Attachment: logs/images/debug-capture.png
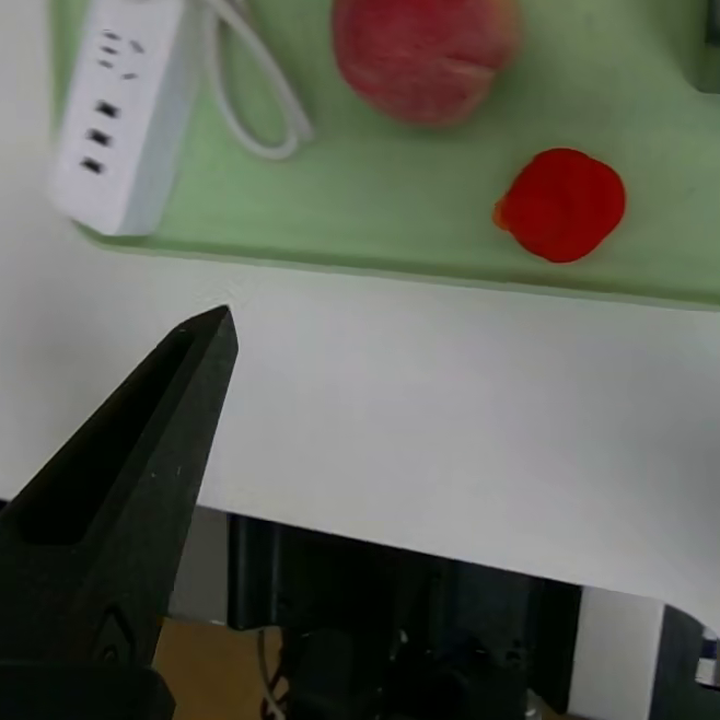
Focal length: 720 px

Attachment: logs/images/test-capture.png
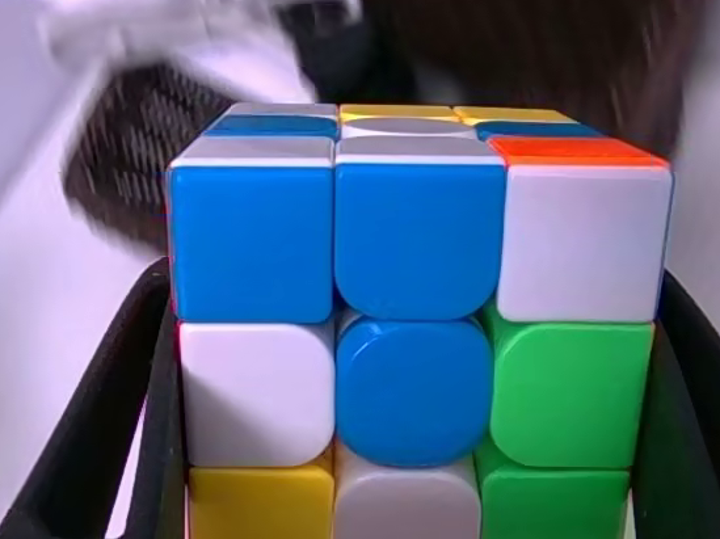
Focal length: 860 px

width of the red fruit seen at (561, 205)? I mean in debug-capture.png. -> 44 millimetres
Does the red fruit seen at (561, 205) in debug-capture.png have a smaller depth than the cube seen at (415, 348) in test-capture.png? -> Nope
